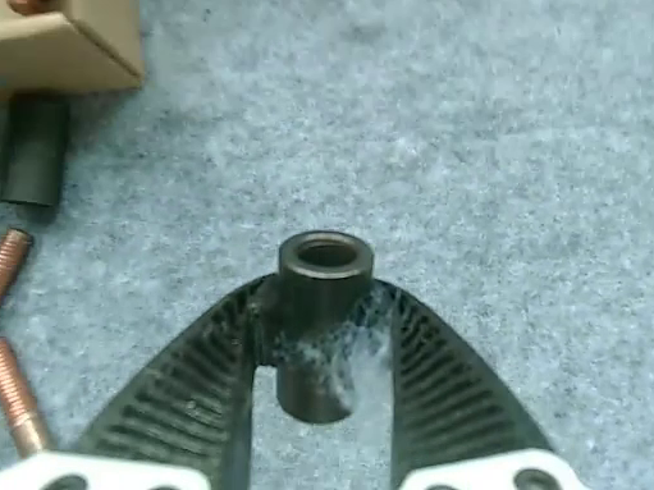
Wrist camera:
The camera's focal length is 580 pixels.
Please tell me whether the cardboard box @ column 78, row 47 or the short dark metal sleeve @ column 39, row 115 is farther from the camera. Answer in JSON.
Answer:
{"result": "short dark metal sleeve"}
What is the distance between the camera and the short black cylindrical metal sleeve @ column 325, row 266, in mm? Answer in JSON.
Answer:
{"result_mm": 107}
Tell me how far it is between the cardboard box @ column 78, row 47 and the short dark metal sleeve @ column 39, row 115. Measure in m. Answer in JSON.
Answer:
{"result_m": 0.039}
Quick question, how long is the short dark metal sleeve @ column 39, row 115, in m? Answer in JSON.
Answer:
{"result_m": 0.036}
